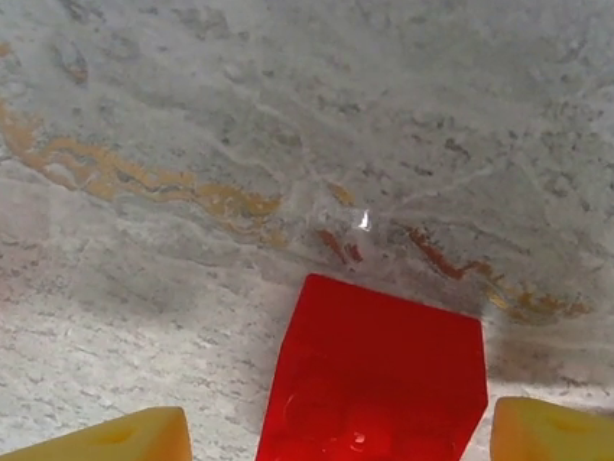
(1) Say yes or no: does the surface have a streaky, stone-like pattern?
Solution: Yes, it does.
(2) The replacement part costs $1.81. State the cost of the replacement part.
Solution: The replacement part costs $1.81.
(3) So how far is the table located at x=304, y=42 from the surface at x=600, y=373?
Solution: 0.075m
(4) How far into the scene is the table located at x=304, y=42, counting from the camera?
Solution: 0.080m
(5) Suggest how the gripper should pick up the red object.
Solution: Squeeze opposite sides gently and evenly.
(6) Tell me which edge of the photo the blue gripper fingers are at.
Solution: The bottom edge, but they're yellow, not blue.
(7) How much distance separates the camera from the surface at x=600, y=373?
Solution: 0.097m
